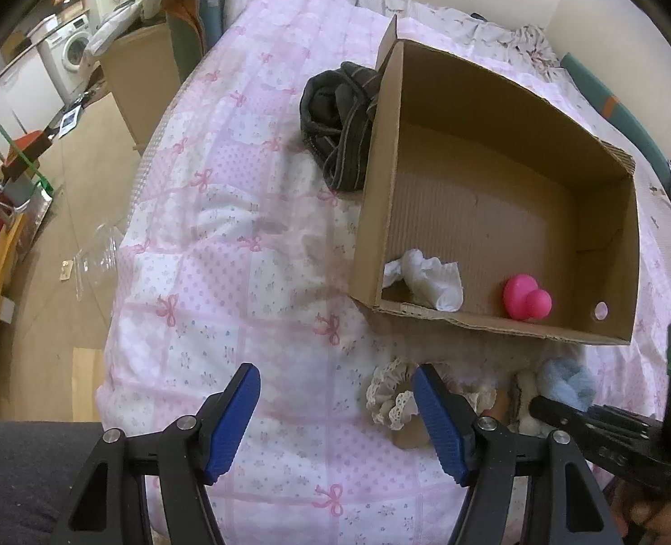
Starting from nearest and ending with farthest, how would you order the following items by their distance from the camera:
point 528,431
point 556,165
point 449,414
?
1. point 449,414
2. point 528,431
3. point 556,165

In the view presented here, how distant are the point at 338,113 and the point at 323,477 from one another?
0.317 m

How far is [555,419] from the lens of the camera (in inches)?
5.35

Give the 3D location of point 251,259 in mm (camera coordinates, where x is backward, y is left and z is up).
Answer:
(-204, 63, 10)

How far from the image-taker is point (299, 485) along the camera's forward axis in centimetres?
14.2

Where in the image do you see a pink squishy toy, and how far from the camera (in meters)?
(527, 298), 0.209 meters

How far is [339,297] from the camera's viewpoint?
21.0cm

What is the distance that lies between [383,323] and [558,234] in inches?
9.44

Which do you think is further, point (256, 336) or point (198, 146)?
point (198, 146)

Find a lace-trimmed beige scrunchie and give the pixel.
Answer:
[392,400]

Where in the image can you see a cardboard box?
(137, 82)

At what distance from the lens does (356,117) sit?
0.237 meters

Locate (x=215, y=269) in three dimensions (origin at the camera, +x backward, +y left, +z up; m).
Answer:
(-0.200, 0.092, 0.004)

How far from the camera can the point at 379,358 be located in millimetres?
192

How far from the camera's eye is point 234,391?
91 mm

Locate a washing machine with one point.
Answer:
(69, 50)

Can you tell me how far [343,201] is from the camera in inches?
9.79

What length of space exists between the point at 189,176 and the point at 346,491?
0.296 meters

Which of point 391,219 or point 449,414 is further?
point 391,219

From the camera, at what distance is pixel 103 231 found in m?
0.734

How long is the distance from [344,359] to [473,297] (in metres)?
0.130

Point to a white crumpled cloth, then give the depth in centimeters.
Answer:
(428,280), 18.9 centimeters
